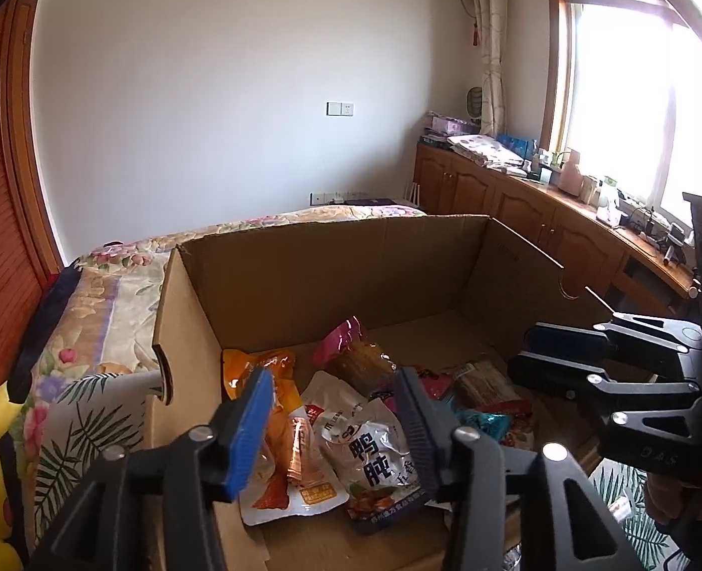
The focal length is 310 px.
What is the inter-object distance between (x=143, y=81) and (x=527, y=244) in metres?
1.891

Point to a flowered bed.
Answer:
[102, 289]

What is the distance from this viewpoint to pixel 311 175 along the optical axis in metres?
1.881

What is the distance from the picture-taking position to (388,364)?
0.815 ft

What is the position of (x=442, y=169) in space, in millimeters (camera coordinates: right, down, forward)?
(594, -747, 1825)

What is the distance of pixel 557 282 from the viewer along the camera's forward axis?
0.232m

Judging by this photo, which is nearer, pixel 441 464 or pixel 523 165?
pixel 441 464

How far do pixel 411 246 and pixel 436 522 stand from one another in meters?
0.235

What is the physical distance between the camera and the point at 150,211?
5.136 ft

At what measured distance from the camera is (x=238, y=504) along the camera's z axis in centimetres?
14.7

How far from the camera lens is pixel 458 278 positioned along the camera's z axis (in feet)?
1.089

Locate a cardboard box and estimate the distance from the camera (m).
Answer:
[337,273], 0.269 m

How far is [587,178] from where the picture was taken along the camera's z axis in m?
1.155

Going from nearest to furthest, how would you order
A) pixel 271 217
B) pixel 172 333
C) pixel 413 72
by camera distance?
pixel 172 333
pixel 271 217
pixel 413 72

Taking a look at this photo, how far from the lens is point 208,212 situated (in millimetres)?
1743

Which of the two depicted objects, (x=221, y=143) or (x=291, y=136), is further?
(x=291, y=136)

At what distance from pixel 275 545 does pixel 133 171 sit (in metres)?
1.933

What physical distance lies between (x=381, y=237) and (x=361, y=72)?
1.836 meters

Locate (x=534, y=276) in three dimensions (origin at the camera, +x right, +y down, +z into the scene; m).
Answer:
(0.175, -0.009, 0.256)
